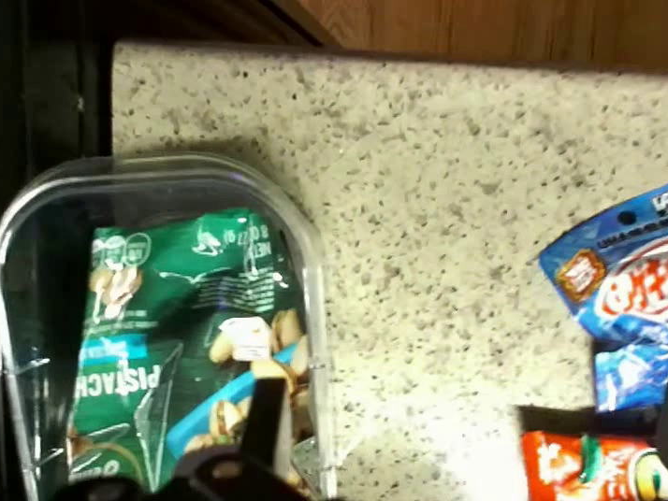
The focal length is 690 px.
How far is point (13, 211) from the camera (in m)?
0.27
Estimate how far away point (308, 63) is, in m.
0.31
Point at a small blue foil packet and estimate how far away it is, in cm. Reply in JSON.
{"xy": [657, 267], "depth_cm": 28.4}
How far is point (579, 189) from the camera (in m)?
0.30
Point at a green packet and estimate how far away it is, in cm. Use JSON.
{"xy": [195, 321], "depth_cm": 27.5}
